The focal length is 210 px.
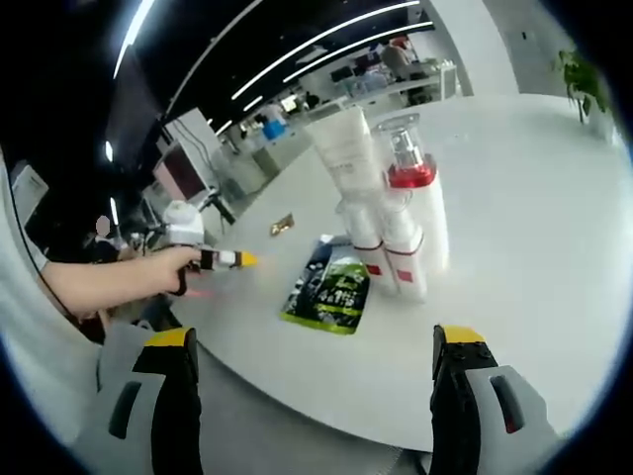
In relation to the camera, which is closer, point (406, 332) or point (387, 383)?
point (387, 383)

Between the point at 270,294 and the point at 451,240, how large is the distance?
279mm

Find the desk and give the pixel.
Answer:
[513,219]

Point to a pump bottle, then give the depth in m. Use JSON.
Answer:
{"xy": [413, 187], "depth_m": 0.141}

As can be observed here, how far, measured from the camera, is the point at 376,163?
155 millimetres

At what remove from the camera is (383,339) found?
7.28 inches

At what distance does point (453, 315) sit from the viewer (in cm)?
16.1

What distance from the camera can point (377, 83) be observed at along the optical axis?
9.336 ft

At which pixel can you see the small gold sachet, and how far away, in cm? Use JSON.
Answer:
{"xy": [283, 224], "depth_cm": 49.6}

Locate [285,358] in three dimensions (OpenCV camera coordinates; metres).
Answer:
(-0.034, 0.146, 0.222)

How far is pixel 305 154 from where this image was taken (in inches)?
38.25

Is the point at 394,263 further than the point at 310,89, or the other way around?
the point at 310,89

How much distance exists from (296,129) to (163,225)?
9.159ft

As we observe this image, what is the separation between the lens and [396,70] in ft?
8.088

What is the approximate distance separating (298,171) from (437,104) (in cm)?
74.6

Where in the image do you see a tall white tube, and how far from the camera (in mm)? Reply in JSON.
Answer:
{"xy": [347, 150], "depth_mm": 159}

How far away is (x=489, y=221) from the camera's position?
0.671ft

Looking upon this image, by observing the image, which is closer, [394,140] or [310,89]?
[394,140]

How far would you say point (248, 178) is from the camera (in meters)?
3.580

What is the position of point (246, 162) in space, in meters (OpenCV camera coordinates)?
(-1.198, -1.354, 3.460)

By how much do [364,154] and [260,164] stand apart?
3.720 meters
